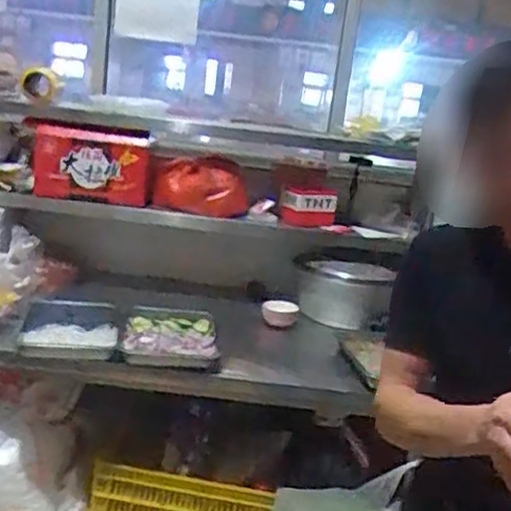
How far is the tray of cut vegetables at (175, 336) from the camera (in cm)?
183.0
